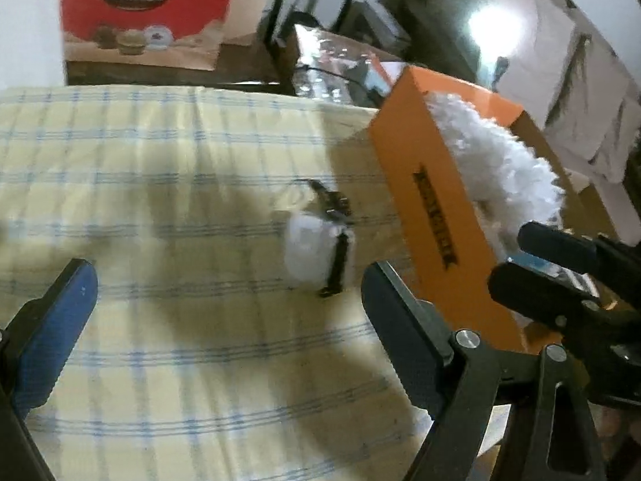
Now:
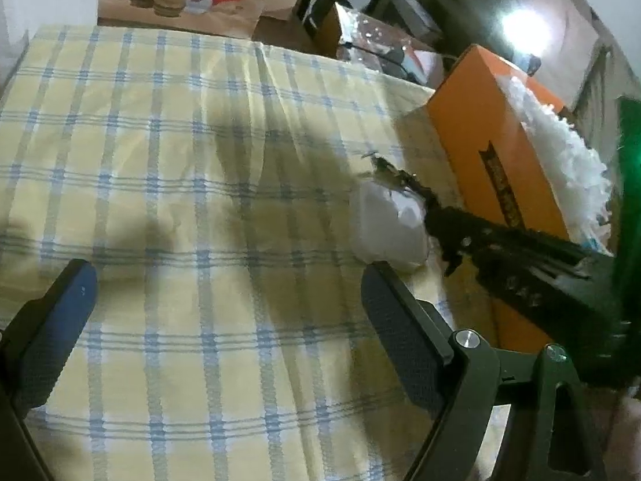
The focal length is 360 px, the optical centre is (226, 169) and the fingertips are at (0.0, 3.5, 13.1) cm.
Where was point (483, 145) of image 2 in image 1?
[415, 167]
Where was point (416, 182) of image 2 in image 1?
[345, 209]
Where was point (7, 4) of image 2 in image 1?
out of view
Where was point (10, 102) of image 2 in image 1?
out of view
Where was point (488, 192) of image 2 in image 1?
[421, 213]
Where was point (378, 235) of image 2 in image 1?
[305, 262]
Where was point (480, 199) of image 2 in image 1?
[414, 220]
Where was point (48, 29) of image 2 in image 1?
[10, 93]
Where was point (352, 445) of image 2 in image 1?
[305, 441]
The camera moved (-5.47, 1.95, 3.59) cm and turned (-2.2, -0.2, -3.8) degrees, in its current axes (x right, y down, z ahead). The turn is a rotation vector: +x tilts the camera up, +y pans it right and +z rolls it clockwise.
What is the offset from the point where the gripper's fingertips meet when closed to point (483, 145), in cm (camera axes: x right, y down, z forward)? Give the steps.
In image 1: (415, 167)
Lens distortion: too large to triangulate
Depth by eye ≈ 25.8 cm
Right of the camera ≈ 22.6 cm
Down from the camera ≈ -2.1 cm
Offset = (right, down, depth) - fingertips = (22.6, -2.1, 25.8) - (0.0, 3.5, 13.1) = (22.6, -5.6, 12.7) cm
Between the fingers? no
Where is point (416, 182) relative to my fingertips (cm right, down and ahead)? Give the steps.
In image 1: (345, 209)
Lens distortion: too large to triangulate
Depth by eye ≈ 25.1 cm
Right of the camera ≈ 14.7 cm
Down from the camera ≈ 1.0 cm
Offset = (right, down, depth) - fingertips = (14.7, 1.0, 25.1) - (0.0, 3.5, 13.1) = (14.7, -2.5, 12.0) cm
Between the fingers? no
